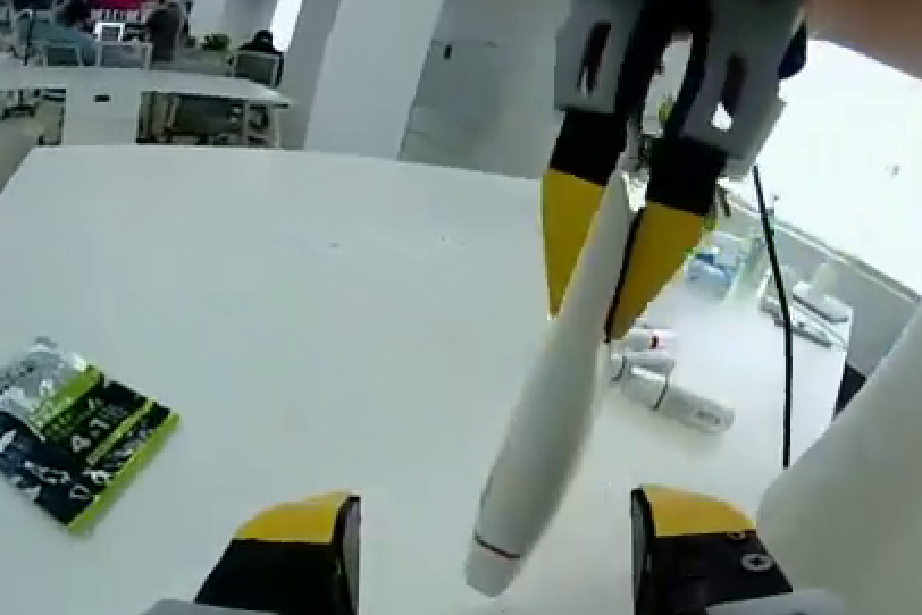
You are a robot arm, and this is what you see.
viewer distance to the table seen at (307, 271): 52.0 centimeters.
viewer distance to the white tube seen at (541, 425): 15.3 centimeters.
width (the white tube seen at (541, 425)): 2.4 centimeters.
